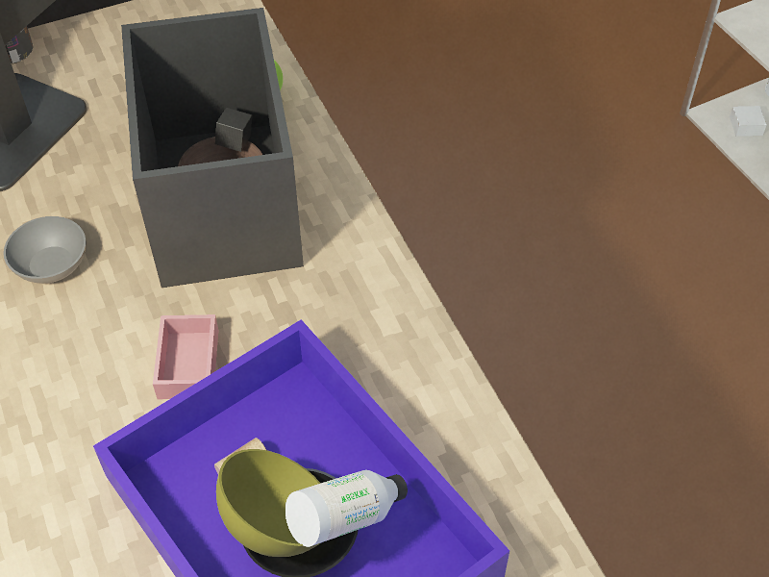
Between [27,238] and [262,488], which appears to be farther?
[27,238]

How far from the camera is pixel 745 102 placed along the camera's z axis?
111.25 inches

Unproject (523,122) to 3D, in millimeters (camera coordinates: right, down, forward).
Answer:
(350, -417, 2796)

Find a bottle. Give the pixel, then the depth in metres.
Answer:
[341, 506], 1.201 metres

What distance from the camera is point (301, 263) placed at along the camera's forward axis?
1.563 m

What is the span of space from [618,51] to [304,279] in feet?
5.586

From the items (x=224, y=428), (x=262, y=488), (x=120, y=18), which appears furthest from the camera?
(x=120, y=18)

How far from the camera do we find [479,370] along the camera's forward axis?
1.461 m

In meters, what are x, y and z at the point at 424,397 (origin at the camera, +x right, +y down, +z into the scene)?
(0.052, 0.141, 1.436)

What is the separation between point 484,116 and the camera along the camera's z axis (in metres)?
2.809

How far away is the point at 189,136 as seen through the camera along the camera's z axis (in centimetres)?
172.4

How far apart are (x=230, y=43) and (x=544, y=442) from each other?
1068mm

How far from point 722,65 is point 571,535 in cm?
194.8

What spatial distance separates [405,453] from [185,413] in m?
0.278

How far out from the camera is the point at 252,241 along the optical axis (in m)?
1.506

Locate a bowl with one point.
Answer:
(260,500)

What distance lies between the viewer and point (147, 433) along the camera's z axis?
4.404ft

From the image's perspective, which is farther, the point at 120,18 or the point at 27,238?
the point at 120,18

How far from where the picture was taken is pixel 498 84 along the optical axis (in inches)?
113.50
